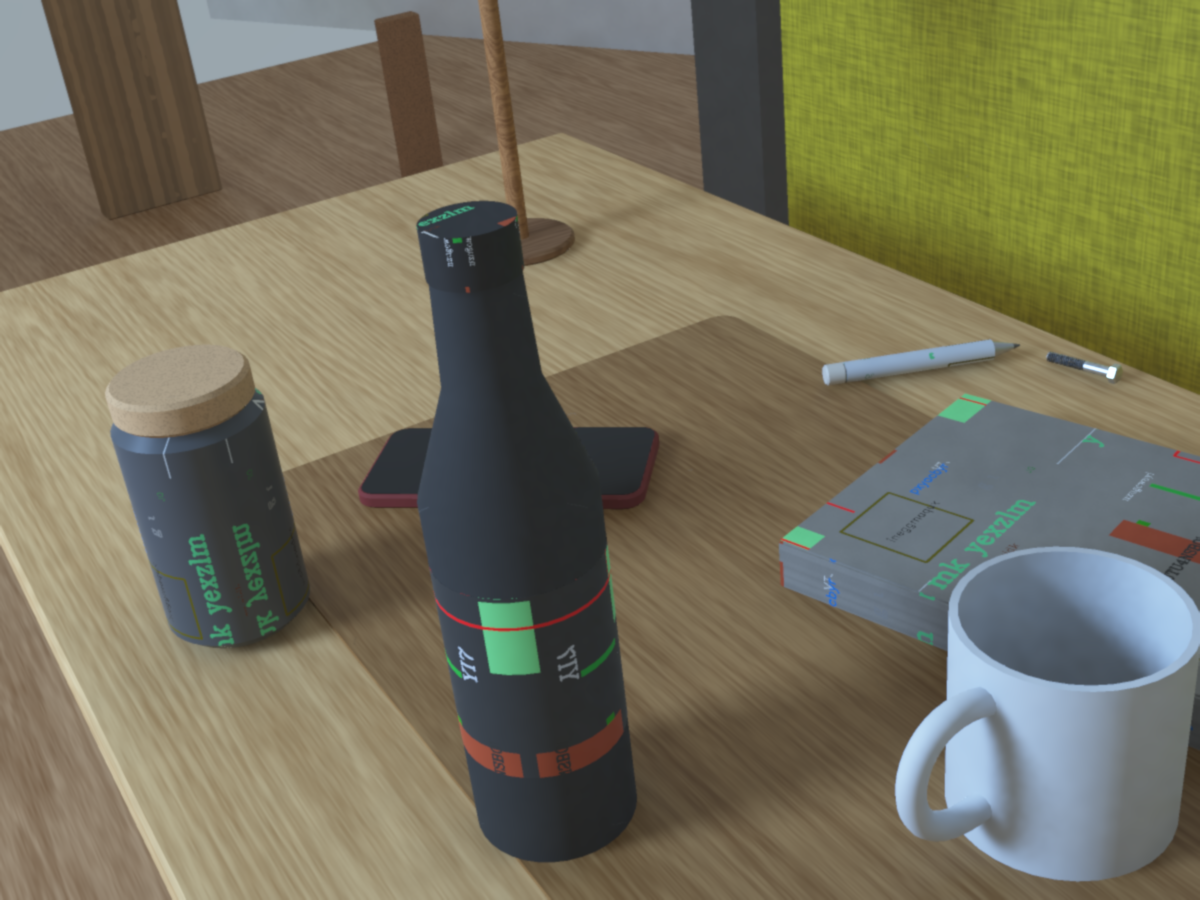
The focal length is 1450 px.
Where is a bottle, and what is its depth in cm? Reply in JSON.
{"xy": [519, 559], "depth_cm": 45.1}
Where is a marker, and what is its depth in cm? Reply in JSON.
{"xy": [914, 361], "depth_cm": 80.2}
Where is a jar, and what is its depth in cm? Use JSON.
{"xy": [208, 494], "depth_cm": 60.3}
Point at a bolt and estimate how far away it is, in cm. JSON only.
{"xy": [1087, 366], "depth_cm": 78.7}
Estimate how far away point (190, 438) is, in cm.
59.3
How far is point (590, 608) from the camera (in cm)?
47.3
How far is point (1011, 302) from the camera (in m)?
1.225
